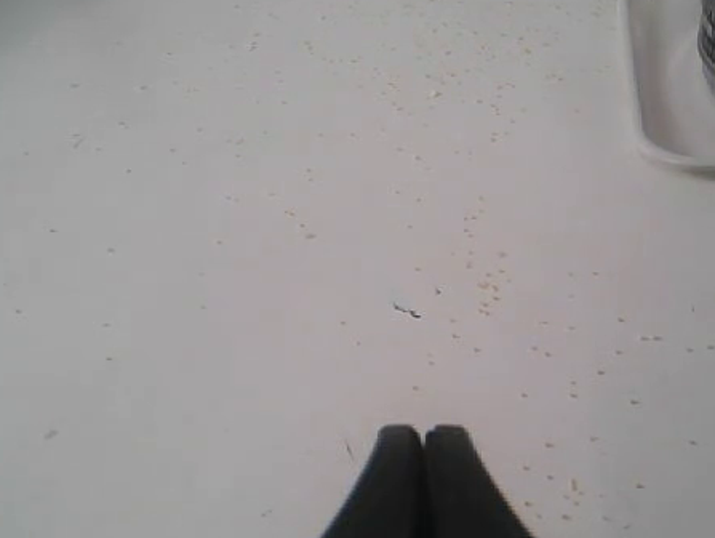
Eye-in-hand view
**Question:** Is the point at (26, 256) less than 0.95m from the camera? (yes/no)
**Answer:** Yes

**Question:** camera to the tray at (667, 117) distance pls
Answer in m. Round it.
**Answer:** 0.40

**Question:** At what distance from the camera does the point at (523, 314) appear (m)? Round it.
**Answer:** 0.32

**Question:** Distance from camera to the point at (336, 289): does it exceed 0.2m? (yes/no)
**Answer:** Yes

**Question:** Estimate, in the real 3D scene, the distance from the point at (523, 314) to the point at (26, 256). Answer in m. Round it.
**Answer:** 0.25

**Question:** Distance of the tray at (667, 117) relative to the point at (336, 289) (m)? Round it.
**Answer:** 0.20

**Question:** Taking depth into account, what's the distance between the point at (378, 234) and the point at (543, 152) (m)? Round it.
**Answer:** 0.10

**Question:** Tell me the distance from the viewpoint to the point at (543, 152). Answer in m. Round it.
**Answer:** 0.40

